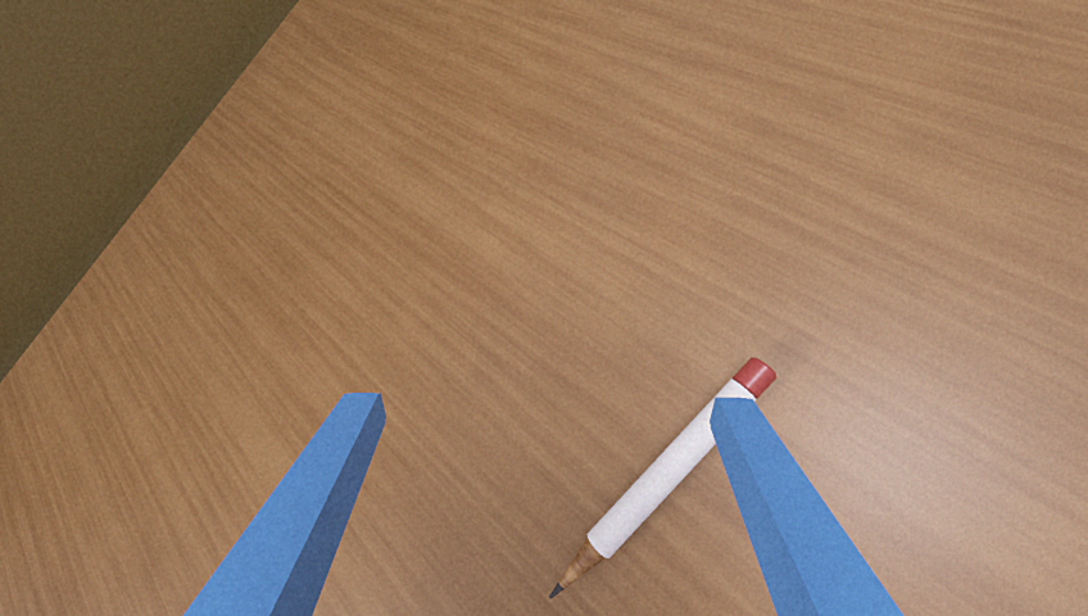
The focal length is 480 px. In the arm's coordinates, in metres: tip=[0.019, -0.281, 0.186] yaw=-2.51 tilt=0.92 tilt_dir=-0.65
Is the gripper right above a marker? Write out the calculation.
Marker: pixel (662, 476)
Going straight down, the gripper lands at: (648, 440)
Gap right in the image ≈ 0.007 m
Gap up in the image ≈ -0.015 m
Image right, in the arm's axes = (cos(yaw), sin(yaw)) = (cos(-2.51), sin(-2.51)) = (-0.807, -0.590)
Image up, in the arm's axes = (-sin(yaw), cos(yaw)) = (0.590, -0.807)
Move = gap right × image right + gap up × image up = 0.007 × (-0.807, -0.590) + (-0.015) × (0.590, -0.807) = (-0.014, 0.008) m
Goal = tip + move = (0.019, -0.281) + (-0.014, 0.008) = (0.005, -0.273) m
Length of the move = √((-0.014)² + 0.008²) = 0.016 m
Lined up (within 0.02 m)? 0.016 < 0.02, so yes
